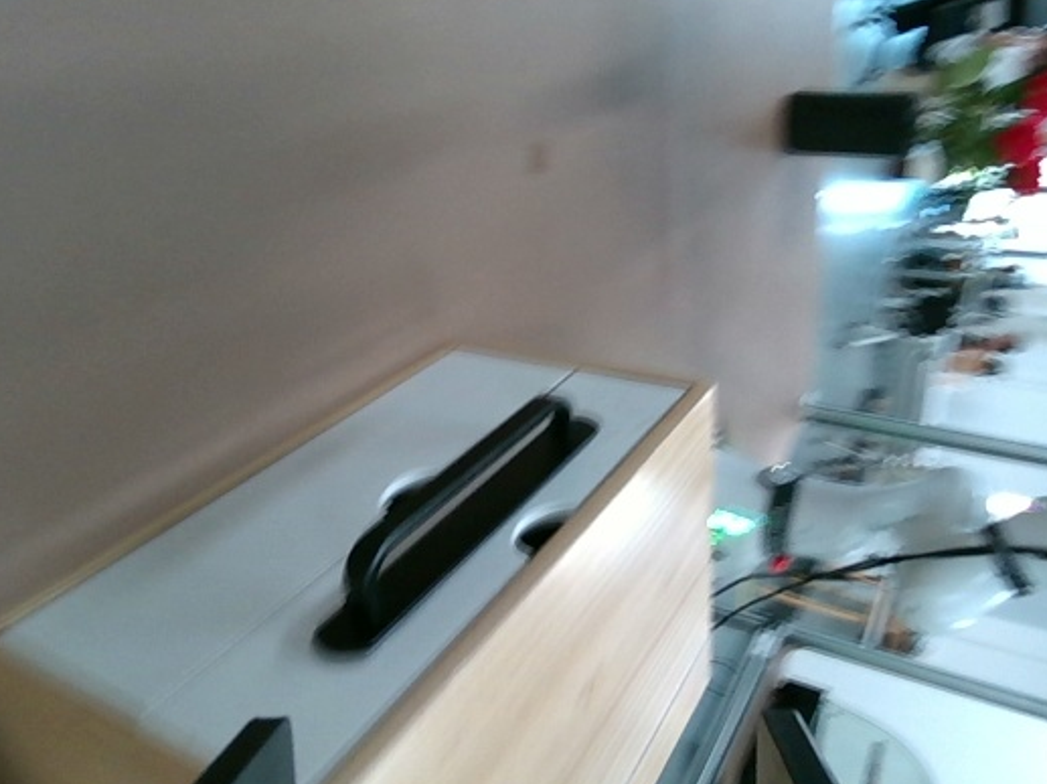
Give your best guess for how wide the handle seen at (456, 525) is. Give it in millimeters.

43 millimeters

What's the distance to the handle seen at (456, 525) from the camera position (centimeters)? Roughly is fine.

37 centimeters

